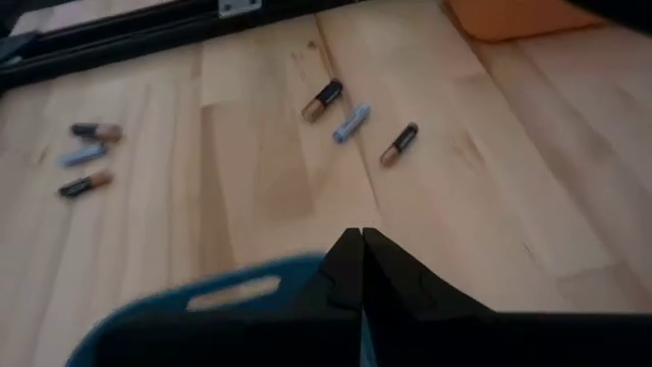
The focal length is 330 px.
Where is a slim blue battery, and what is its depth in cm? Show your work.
Position in the image: (94, 151)
Opposite edges: (60, 162), (106, 147)
Apparent size = √((106 − 60)² + (162 − 147)²) = 48 px
True size ≈ 4.7 cm
Depth = focal length × true size / apparent size = 330 × 4.7 / 48 = 32.3 cm
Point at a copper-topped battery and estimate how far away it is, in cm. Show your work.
Position in the image: (331, 92)
Opposite edges: (305, 119), (340, 83)
Apparent size = √((340 − 305)² + (119 − 83)²) = 50 px
True size ≈ 4.8 cm
Depth = focal length × true size / apparent size = 330 × 4.8 / 50 = 31.7 cm
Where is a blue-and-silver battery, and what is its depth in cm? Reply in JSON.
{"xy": [349, 126], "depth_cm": 28.5}
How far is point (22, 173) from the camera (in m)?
0.318
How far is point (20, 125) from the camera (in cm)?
35.7
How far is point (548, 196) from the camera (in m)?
0.235
